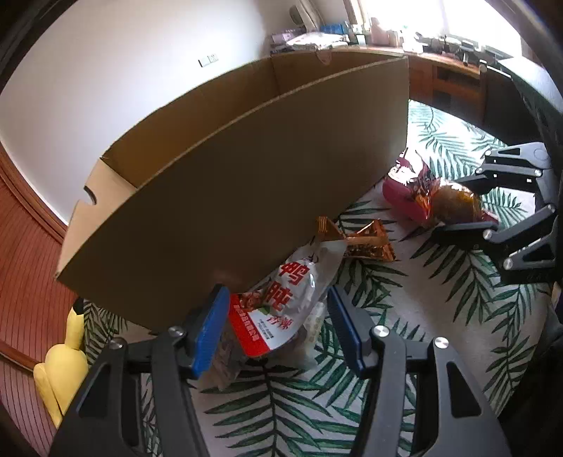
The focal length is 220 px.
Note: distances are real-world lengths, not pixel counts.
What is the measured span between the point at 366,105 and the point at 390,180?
5.8 centimetres

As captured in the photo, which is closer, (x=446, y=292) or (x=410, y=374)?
(x=410, y=374)

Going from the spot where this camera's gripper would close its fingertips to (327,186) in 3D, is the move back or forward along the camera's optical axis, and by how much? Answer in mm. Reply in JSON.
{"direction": "forward", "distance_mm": 26}

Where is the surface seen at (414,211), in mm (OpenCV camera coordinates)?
(96, -16, 132)

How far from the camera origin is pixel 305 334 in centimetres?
12.7

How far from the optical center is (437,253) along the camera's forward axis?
0.144 meters

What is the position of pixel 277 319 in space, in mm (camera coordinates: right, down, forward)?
(-2, 54, 128)

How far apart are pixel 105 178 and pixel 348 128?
0.267m

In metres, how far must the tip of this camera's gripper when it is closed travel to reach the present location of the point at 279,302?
0.011

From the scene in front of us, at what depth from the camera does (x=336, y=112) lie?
11.7 cm

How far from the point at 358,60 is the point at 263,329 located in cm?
26.5

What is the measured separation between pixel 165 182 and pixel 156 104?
6.324 ft

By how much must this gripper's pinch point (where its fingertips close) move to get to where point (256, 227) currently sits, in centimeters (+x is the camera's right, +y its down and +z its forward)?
(-1.4, -3.9, 0.5)

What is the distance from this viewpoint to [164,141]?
0.257 meters

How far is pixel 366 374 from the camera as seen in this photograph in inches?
2.40

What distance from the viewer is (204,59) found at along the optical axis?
1.331m

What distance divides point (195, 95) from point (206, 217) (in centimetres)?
24.8

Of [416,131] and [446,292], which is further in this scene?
[416,131]

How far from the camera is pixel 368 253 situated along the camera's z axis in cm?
15.0

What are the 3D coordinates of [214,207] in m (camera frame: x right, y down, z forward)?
(-0.033, -0.013, 0.107)

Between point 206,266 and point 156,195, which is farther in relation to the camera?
point 206,266

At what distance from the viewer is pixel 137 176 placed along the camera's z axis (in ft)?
0.851

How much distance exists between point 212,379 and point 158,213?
0.132m

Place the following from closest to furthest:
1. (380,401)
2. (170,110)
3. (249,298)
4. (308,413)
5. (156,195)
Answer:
(380,401)
(156,195)
(308,413)
(249,298)
(170,110)

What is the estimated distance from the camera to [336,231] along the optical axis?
152mm

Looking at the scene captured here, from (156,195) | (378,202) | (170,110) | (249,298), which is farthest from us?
(170,110)

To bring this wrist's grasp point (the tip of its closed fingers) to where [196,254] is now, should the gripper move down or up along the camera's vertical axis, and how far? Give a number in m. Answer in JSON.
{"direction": "up", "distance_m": 0.023}
